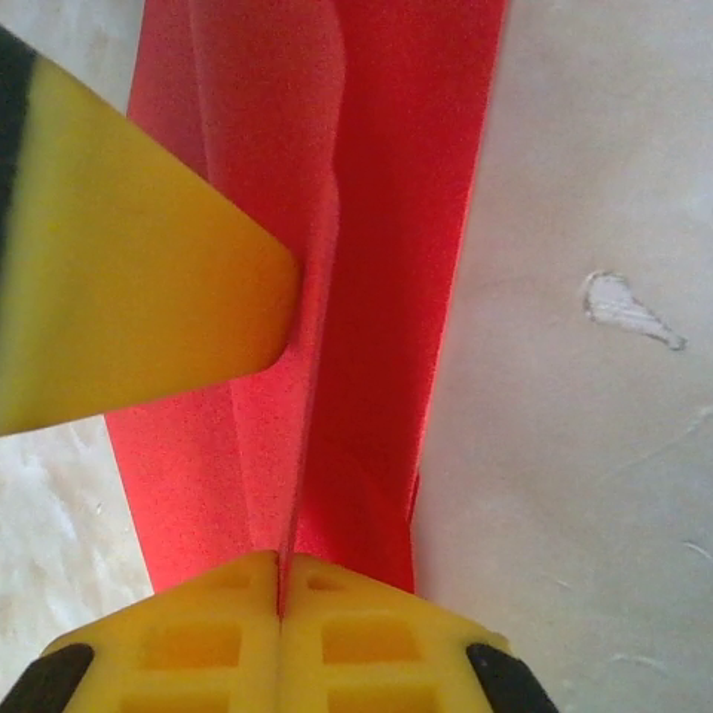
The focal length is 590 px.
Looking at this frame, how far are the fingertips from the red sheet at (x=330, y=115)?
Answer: about 3.0 inches
